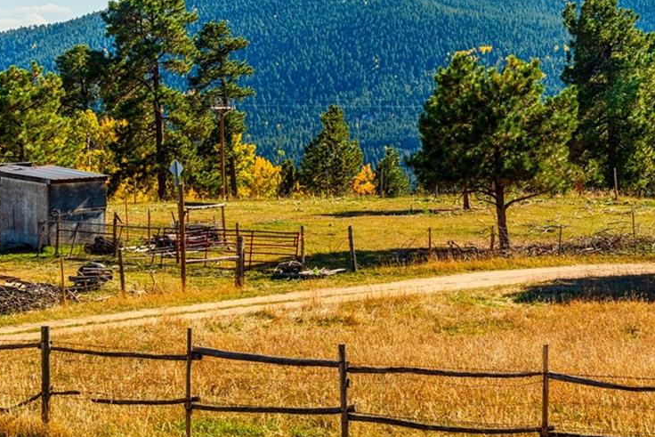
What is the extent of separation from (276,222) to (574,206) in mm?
20270

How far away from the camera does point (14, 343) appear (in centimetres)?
1925

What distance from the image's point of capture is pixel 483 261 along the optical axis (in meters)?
41.6

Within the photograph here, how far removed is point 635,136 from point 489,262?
36.7 metres

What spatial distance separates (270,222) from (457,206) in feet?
55.5

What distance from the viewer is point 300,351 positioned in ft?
79.7

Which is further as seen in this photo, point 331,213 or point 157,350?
point 331,213

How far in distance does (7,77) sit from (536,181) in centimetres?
3515

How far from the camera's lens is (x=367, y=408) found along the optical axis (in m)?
18.8

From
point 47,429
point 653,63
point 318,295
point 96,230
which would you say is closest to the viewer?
point 47,429

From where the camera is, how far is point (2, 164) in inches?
2327

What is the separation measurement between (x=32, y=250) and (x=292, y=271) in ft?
45.3

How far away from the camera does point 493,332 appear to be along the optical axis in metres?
28.3

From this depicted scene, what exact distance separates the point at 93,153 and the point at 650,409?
59.7 m

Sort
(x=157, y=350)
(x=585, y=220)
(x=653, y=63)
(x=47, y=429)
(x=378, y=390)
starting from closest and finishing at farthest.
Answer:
(x=47, y=429)
(x=378, y=390)
(x=157, y=350)
(x=585, y=220)
(x=653, y=63)

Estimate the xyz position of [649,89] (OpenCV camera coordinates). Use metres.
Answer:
(23.02, -9.23, 74.18)

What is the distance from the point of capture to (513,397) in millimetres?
19121

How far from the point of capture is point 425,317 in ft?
100

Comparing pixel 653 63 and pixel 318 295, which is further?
pixel 653 63

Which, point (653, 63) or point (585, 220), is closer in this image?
point (585, 220)

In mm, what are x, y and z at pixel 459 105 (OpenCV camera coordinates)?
(5980, -5115, 47034)

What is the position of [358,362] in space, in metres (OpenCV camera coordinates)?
(0.66, 3.08, 22.63)

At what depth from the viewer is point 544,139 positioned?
46.4 m
